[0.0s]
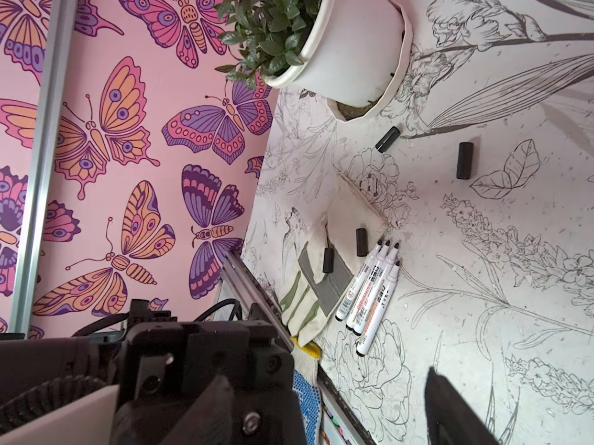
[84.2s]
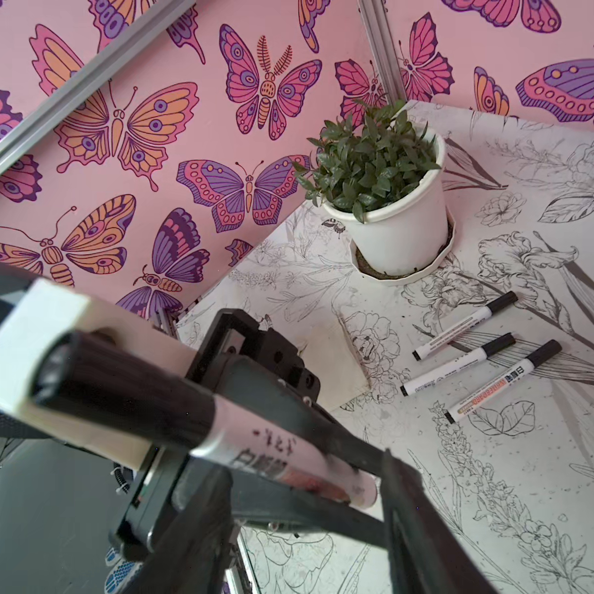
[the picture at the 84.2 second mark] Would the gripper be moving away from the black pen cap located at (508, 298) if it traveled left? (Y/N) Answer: Y
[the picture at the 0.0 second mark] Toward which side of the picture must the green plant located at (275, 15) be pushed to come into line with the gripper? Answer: right
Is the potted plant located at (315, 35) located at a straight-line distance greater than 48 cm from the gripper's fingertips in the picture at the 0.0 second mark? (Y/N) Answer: N
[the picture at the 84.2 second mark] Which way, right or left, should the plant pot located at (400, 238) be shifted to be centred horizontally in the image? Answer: left
